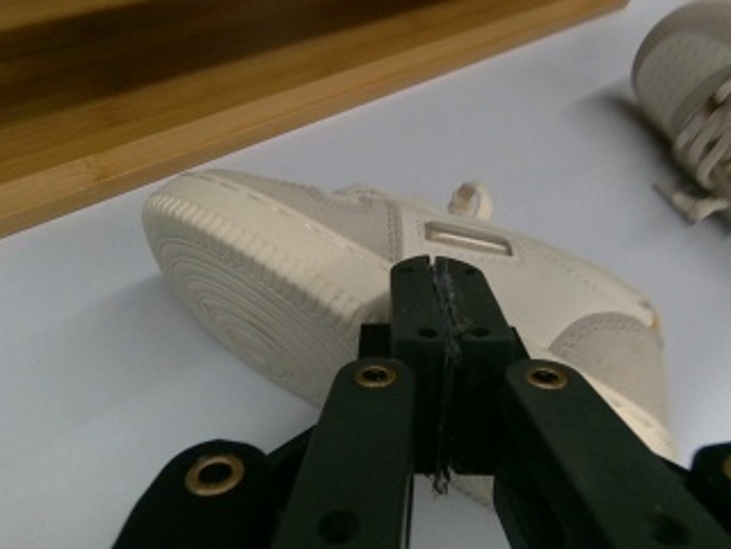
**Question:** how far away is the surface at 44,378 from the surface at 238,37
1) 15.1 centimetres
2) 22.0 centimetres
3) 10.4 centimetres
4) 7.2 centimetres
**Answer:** 2

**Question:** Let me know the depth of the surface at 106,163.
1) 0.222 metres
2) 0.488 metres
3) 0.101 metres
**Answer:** 1

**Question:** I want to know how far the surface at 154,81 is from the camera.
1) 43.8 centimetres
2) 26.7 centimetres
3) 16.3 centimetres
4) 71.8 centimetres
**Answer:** 2

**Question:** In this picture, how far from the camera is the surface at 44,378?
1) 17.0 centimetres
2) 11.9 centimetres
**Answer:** 1

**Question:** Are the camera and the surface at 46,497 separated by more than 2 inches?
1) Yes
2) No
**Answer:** 1

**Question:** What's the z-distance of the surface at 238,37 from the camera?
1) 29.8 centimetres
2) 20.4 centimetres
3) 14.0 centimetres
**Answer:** 1

